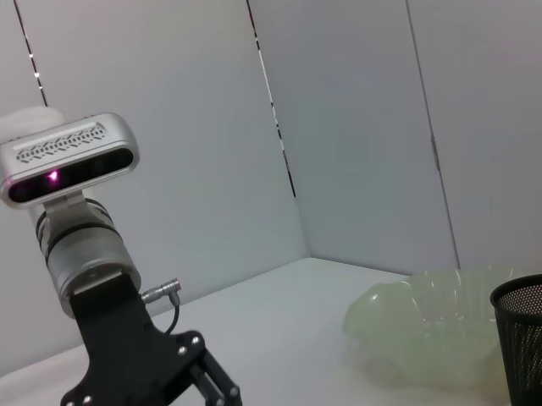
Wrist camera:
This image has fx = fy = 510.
the depth at point 489,128?
approx. 61.4 centimetres
quick check: the pale green fruit plate near 423,334 or point 80,78 closer to cam?
the pale green fruit plate near 423,334
Depth-wise, point 312,305 or point 517,111: which comes first?
point 517,111
